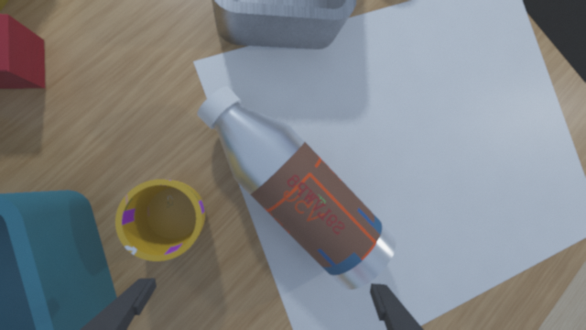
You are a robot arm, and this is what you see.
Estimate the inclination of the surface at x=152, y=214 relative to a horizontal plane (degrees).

Approx. 0°

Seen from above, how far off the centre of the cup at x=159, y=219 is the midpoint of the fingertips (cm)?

Approx. 6.8 cm

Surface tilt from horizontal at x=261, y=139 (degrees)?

Approx. 25°

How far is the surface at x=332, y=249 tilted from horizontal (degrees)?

Approx. 32°

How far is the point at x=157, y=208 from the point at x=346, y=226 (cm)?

Approx. 14.0 cm

